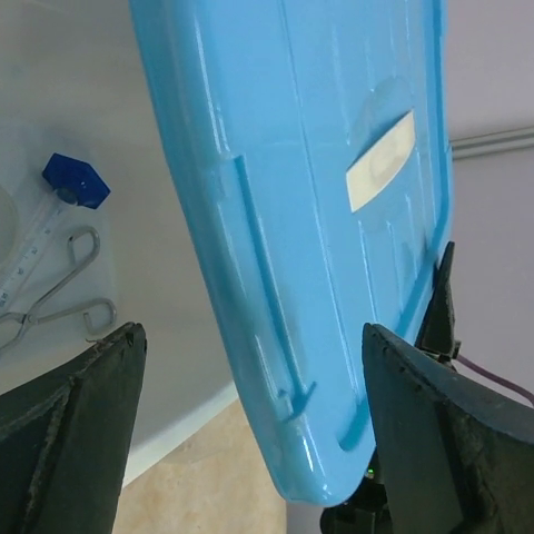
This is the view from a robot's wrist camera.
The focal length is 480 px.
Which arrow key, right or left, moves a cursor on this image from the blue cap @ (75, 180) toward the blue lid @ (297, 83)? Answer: right
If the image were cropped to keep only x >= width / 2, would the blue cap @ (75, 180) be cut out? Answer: yes
